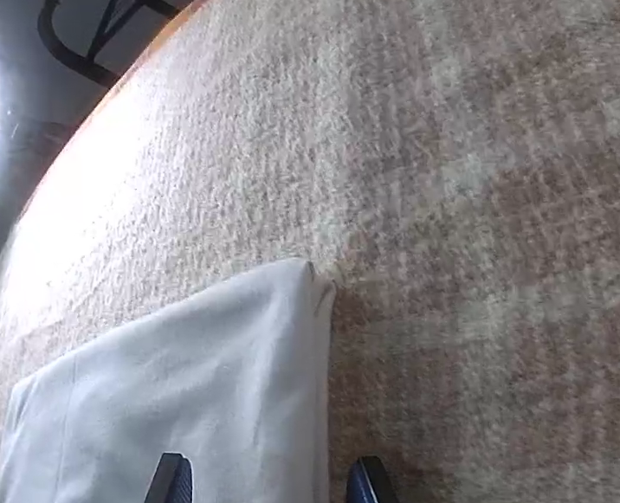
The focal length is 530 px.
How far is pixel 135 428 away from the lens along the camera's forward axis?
0.525ft

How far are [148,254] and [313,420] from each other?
0.13 m

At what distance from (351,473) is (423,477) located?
16 millimetres

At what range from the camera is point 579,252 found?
96 mm

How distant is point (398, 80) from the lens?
0.15 metres

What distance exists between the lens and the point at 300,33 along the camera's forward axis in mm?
206

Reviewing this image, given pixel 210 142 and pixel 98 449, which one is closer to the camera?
pixel 98 449

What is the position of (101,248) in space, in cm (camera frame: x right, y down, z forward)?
(-11.0, -0.3, 26.9)

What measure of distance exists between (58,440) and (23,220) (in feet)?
1.12

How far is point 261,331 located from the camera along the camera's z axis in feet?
0.46

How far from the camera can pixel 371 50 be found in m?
0.17

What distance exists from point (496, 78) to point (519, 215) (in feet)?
0.13

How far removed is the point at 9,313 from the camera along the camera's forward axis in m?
0.38

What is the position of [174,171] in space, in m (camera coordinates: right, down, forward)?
(-0.061, -0.037, 0.237)

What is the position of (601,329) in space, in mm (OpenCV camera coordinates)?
(54, 12, 87)

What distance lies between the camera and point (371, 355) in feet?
0.40

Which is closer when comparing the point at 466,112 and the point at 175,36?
the point at 466,112

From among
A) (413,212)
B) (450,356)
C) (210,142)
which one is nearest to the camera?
(450,356)

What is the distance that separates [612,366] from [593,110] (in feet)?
0.18

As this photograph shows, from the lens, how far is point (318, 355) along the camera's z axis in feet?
0.42

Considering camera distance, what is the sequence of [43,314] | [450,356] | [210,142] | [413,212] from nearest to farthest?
[450,356], [413,212], [210,142], [43,314]

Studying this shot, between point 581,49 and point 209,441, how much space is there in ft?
0.45

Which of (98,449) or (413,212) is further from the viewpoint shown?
(98,449)
